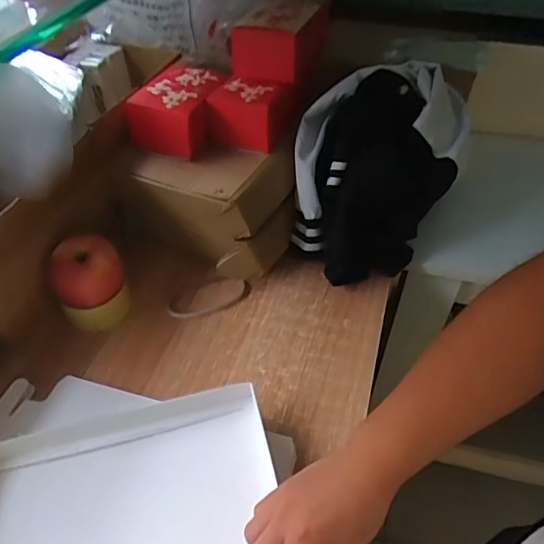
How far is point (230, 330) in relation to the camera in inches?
24.07

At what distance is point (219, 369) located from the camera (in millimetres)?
572

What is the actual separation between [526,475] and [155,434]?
991 millimetres

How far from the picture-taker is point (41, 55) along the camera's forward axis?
1.747ft

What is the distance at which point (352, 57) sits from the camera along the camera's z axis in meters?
0.85

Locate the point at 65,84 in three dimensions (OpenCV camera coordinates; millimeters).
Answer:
(-223, -202, 519)

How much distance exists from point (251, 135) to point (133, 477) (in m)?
0.42

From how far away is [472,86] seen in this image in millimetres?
751

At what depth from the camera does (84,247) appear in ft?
1.79

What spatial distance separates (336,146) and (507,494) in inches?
39.79

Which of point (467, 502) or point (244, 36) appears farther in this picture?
point (467, 502)

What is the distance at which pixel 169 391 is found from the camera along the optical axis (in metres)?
0.56

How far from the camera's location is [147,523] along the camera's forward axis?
44.4cm

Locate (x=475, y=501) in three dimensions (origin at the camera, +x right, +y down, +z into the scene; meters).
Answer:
(0.501, 0.564, 1.183)

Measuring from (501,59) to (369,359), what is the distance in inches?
21.55

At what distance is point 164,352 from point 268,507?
0.25m

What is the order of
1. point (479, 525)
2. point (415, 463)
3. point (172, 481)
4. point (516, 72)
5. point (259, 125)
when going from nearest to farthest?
1. point (415, 463)
2. point (172, 481)
3. point (259, 125)
4. point (516, 72)
5. point (479, 525)

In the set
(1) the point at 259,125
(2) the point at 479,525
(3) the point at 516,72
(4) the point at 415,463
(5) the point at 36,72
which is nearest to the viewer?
(4) the point at 415,463

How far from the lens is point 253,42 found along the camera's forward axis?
2.018 feet

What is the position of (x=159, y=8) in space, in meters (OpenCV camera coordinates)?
(-0.154, -0.363, 0.662)

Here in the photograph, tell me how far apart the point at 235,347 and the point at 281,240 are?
161 mm

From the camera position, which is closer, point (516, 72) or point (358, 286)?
point (358, 286)

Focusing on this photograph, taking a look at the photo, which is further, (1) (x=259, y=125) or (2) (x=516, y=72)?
(2) (x=516, y=72)
